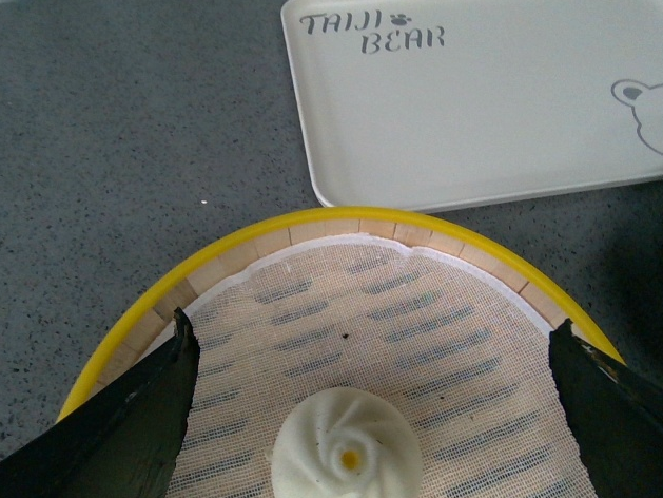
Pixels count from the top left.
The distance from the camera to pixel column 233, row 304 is 21 centimeters.
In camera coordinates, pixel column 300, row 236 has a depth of 21 centimeters.
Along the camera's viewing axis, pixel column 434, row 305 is 21 centimeters out.
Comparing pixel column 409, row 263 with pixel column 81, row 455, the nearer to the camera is pixel column 81, row 455.
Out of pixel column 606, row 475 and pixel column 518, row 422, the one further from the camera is pixel column 518, row 422.
